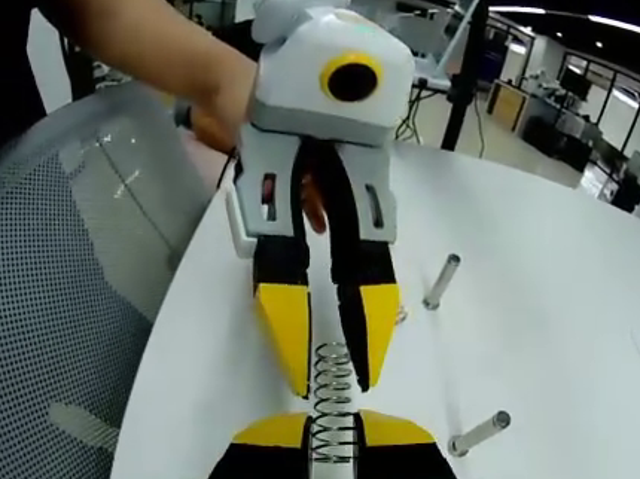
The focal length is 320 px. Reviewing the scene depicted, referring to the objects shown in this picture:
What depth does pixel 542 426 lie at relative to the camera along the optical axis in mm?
176

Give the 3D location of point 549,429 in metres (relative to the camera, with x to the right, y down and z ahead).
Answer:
(0.193, 0.150, 0.173)

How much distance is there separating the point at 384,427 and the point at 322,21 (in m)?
0.155

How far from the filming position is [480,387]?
0.207m

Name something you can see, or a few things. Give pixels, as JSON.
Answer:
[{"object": "mesh chair", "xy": [26, 299]}]

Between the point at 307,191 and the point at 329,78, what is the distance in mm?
86

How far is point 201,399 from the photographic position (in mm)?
180

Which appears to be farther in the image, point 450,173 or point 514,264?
point 450,173

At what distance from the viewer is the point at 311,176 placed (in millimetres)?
187

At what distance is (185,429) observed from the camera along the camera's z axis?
16.1 cm

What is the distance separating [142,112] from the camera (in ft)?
0.891

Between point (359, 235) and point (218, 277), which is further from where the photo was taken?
point (218, 277)

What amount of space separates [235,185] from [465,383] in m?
0.216

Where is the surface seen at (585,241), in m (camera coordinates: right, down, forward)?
(0.494, -0.014, 0.434)

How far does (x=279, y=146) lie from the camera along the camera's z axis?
6.04 inches

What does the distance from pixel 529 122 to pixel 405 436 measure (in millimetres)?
5308

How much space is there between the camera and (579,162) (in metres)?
3.512

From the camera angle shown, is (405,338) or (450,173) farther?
(450,173)
